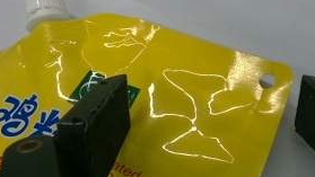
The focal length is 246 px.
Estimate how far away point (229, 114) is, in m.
0.102
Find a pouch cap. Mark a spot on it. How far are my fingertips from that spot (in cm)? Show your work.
Where the fingertips would meet: pixel (210, 88), depth ~ 11.2 cm
Pouch cap: pixel (45, 3), depth ~ 12.8 cm
Forward = object depth - fingertip depth = 12.8 - 11.2 = 1.6 cm
Right of the fingertips ~ -8.6 cm
Down from the fingertips ~ -4.4 cm
Total distance = sqrt(forward**2 + right**2 + down**2) = sqrt(1.6**2 + (-8.6)**2 + (-4.4)**2) = 9.8 cm
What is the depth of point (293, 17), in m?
0.139
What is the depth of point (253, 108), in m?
0.103
